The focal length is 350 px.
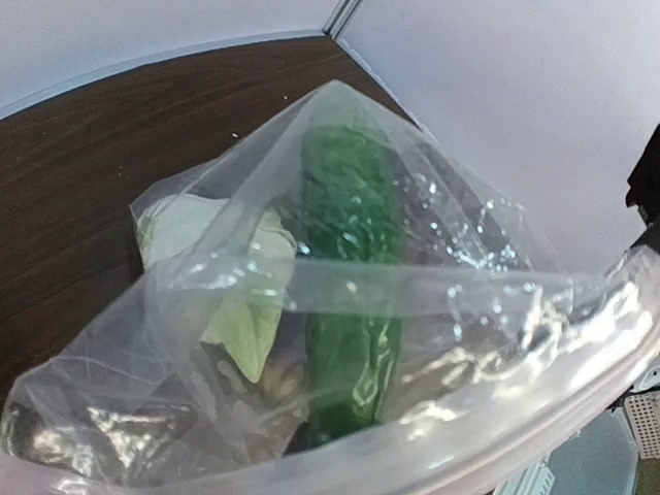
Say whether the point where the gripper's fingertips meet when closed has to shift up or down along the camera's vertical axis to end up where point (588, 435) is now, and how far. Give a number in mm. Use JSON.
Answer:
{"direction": "down", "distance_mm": 280}

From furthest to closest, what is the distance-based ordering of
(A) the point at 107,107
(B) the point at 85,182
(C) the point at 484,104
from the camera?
(C) the point at 484,104 > (A) the point at 107,107 > (B) the point at 85,182

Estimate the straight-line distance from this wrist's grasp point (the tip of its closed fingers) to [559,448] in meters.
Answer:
0.55

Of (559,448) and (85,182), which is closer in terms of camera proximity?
(85,182)

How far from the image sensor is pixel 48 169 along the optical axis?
0.821 feet

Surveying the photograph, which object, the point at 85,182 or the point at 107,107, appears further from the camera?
the point at 107,107

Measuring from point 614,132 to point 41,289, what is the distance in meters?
0.73

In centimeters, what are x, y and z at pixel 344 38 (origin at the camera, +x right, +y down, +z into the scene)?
(1.3, -45.0, 61.7)

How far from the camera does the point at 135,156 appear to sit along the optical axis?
30.4 cm

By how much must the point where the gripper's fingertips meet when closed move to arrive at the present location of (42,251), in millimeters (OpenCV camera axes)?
(-258, -59, 133)

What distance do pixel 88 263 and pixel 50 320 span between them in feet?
0.20

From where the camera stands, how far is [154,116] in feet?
1.09

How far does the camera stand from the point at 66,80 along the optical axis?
0.965 feet

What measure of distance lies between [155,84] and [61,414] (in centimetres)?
37.4

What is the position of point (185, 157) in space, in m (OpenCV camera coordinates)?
(-0.162, -0.106, 0.332)

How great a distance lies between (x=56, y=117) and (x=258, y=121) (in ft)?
0.81

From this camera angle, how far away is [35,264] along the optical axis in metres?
0.22

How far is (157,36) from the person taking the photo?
0.35 metres

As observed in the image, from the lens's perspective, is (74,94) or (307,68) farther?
(307,68)

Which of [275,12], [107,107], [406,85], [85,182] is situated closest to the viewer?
[85,182]

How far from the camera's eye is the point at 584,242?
0.51 metres

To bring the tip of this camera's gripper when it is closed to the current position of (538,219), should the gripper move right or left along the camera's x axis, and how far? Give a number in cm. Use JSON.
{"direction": "right", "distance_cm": 35.7}

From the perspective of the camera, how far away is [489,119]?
0.53 meters

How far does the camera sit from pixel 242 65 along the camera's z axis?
1.411ft

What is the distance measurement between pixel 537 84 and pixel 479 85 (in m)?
0.10

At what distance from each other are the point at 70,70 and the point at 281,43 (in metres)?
0.33

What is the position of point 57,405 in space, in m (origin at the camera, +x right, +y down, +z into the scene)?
(-0.152, 0.080, 0.133)
